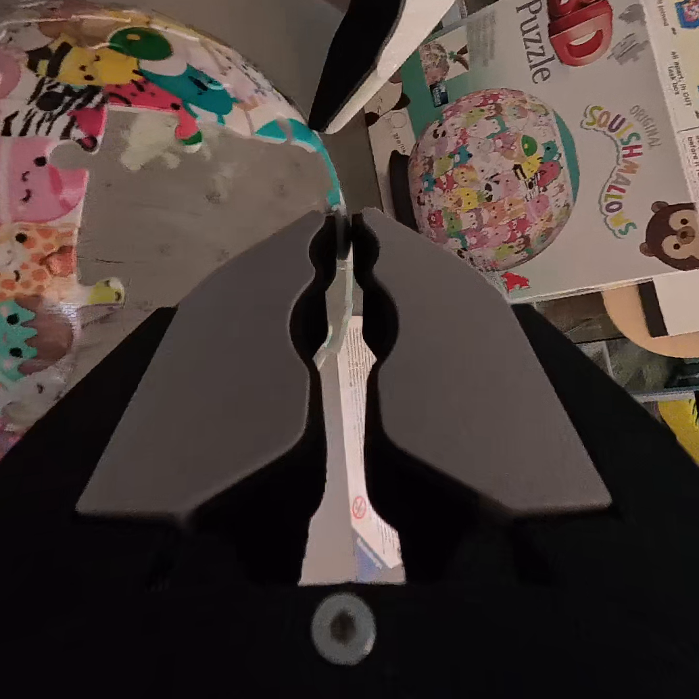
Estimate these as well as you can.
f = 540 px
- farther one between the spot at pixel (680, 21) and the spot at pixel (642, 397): the spot at pixel (642, 397)
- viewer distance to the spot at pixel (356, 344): 0.35 meters
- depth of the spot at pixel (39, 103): 0.09 meters
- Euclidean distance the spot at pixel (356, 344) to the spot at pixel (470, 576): 0.29 meters
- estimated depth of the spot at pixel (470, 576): 0.06 meters
